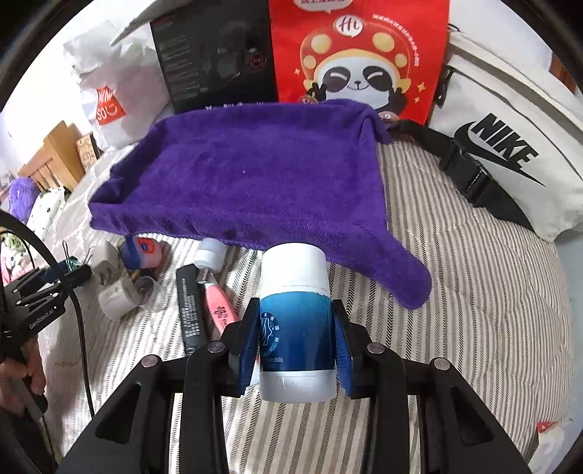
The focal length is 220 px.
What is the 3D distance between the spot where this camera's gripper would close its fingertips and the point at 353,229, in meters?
0.06

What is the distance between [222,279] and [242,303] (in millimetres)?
27

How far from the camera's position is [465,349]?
12.4cm

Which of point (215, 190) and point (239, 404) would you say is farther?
point (215, 190)

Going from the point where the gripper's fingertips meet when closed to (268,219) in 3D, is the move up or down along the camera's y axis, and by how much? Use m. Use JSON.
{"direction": "up", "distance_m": 0.056}

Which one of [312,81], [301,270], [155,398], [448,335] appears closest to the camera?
[155,398]

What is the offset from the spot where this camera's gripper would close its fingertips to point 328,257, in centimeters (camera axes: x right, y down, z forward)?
(2.3, -3.0, 3.7)

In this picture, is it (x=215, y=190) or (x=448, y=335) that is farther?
(x=215, y=190)

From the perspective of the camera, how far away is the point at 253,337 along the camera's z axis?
0.09m

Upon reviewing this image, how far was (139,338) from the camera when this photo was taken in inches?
5.64

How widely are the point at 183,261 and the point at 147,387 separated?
0.482 ft

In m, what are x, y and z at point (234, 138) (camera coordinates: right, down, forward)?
(-0.084, -0.151, 0.273)

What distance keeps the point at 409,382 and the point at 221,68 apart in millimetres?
410

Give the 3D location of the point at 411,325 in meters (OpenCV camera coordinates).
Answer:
(0.084, 0.057, 0.141)

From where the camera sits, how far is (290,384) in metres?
0.08

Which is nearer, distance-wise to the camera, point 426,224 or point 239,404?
point 239,404

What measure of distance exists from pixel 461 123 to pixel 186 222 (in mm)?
344

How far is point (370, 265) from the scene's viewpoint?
0.502ft

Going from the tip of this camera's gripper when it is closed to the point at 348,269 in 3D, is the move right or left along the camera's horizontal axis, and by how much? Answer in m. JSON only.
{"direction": "right", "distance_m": 0.039}

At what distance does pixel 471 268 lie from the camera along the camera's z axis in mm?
160

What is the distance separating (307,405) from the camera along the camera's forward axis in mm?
119

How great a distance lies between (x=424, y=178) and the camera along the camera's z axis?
224 millimetres

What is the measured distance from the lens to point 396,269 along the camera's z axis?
0.14 meters

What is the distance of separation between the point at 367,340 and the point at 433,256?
13.3cm

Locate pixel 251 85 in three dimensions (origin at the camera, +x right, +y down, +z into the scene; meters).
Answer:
(-0.069, -0.253, 0.277)

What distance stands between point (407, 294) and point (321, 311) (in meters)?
0.08

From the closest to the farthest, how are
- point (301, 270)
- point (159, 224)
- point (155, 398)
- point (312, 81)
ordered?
point (155, 398) → point (301, 270) → point (159, 224) → point (312, 81)
